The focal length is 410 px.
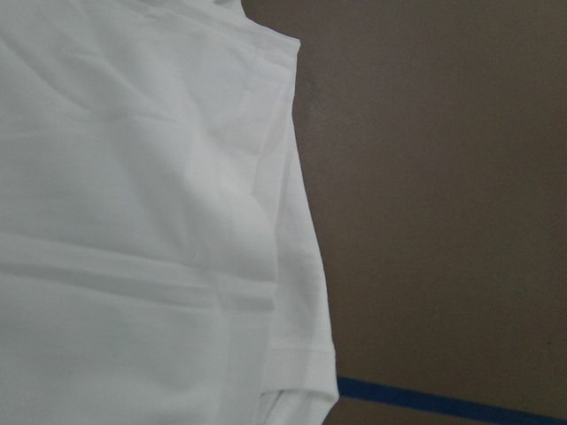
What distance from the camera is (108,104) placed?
21.7 centimetres

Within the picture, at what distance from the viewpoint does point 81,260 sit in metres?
0.194

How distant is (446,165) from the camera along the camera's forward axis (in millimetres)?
285

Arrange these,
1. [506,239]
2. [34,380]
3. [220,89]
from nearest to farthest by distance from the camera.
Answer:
1. [34,380]
2. [220,89]
3. [506,239]

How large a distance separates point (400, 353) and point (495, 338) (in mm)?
73

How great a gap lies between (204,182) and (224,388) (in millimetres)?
106

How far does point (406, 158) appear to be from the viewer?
0.275m

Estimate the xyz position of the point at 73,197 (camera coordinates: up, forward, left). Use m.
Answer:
(0.007, 0.200, 0.103)

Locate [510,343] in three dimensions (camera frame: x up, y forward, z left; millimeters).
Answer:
(-86, 267, -148)

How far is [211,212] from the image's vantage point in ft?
0.725

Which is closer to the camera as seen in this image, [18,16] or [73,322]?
[73,322]

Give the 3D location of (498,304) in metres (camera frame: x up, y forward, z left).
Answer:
(-0.062, 0.271, -0.142)

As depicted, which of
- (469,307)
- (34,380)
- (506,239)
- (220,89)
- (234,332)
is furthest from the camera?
(506,239)

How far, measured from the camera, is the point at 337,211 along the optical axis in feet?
0.811

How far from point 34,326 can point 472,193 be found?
0.272 m

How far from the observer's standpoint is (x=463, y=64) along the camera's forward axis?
0.315m

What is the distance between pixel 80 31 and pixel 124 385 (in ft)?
0.606

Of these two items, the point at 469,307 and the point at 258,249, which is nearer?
the point at 258,249

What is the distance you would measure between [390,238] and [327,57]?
12.7 centimetres

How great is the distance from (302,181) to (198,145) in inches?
2.51

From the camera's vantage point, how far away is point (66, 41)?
21.8 cm

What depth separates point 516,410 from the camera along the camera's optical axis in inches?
10.08

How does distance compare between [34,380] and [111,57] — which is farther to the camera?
[111,57]
